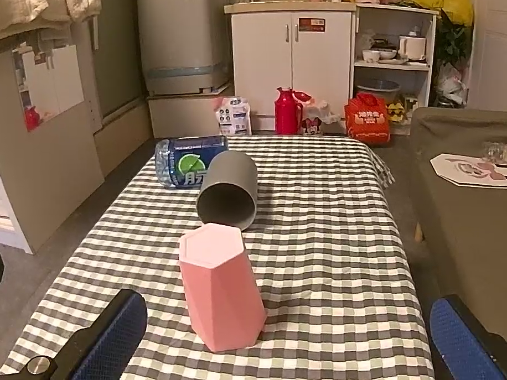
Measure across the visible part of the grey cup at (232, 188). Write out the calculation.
Physical size ≈ 6.4 cm
Endpoints: (202, 183), (257, 193)
Size in pixels = √((257 - 202)² + (193 - 183)²) = 56 px
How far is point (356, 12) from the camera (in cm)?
170.2
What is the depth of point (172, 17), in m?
1.686
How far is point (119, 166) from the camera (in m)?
1.741
